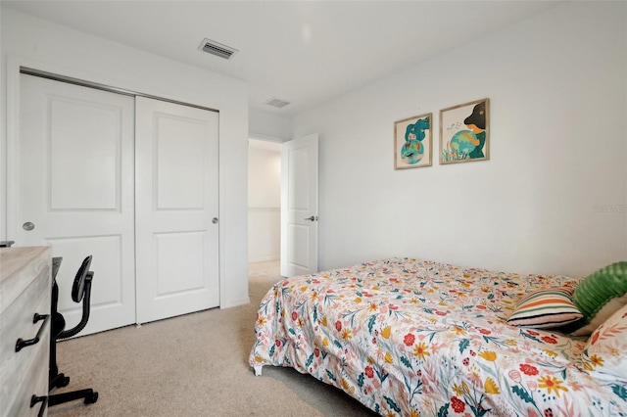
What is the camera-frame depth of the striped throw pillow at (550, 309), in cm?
117.2
